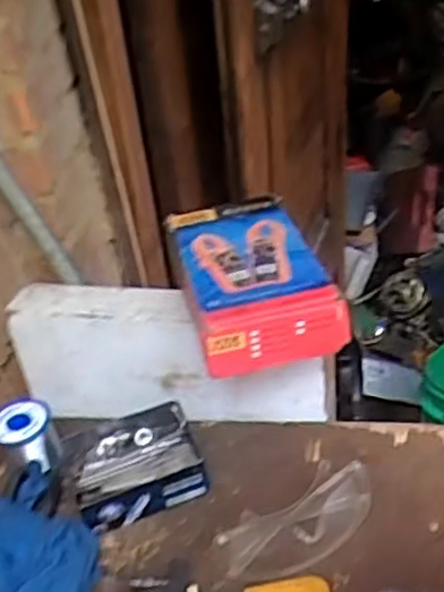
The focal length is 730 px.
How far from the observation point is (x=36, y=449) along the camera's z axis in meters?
0.724

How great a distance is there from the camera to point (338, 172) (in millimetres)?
1153

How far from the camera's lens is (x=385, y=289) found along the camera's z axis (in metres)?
1.521

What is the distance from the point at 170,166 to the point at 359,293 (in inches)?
25.43

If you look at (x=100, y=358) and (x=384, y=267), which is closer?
(x=100, y=358)

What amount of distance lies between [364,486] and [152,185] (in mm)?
491

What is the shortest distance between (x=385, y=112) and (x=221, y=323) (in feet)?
2.712

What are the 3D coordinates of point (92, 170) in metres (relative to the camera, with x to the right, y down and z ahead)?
(-0.149, -0.142, 0.874)

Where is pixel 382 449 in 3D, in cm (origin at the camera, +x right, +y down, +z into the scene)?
(15.8, 15.1, 70.5)

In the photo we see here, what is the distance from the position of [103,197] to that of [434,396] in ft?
2.246

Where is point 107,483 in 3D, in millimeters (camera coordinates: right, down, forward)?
(-108, 176, 678)

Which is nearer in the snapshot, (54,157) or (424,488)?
(424,488)

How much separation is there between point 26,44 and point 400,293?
39.56 inches

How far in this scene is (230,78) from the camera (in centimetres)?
81.7

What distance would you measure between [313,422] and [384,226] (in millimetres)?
763

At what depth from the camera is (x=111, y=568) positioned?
2.156 feet

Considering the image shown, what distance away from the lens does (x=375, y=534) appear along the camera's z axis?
63.9 cm

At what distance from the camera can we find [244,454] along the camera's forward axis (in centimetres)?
71.7

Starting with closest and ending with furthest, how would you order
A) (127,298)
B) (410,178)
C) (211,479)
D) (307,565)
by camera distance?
(307,565) < (211,479) < (127,298) < (410,178)

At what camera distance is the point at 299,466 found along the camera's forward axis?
712 millimetres

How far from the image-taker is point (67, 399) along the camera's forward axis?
0.848 meters

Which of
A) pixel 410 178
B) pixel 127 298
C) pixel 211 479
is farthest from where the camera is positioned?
pixel 410 178
